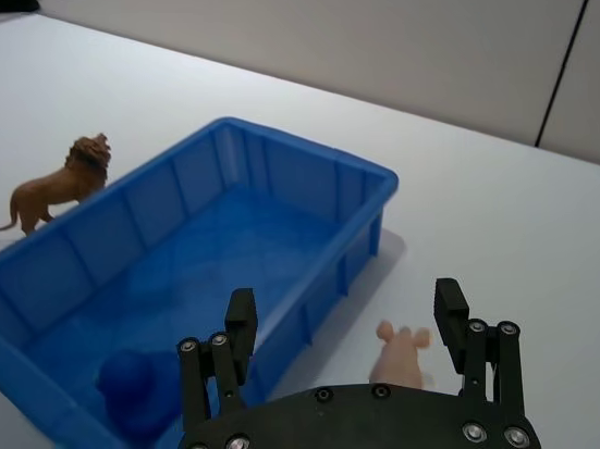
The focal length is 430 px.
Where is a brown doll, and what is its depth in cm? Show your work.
Position in the image: (59, 184)
Edges: (6, 229), (109, 148)
Size in pixels = √((109 - 6)² + (229 - 148)²) = 131 px
Physical size ≈ 10.7 cm
Distance = focal length · physical size / size in pixels = 430 · 10.7 / 131 = 35.1 cm
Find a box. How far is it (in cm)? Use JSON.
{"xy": [302, 145], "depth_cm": 35.1}
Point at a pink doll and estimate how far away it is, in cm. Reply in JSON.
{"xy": [400, 360], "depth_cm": 23.2}
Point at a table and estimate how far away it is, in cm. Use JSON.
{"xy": [509, 211], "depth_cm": 39.6}
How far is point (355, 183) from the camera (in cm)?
33.8
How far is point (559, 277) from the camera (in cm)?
33.5
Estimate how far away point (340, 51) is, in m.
0.55
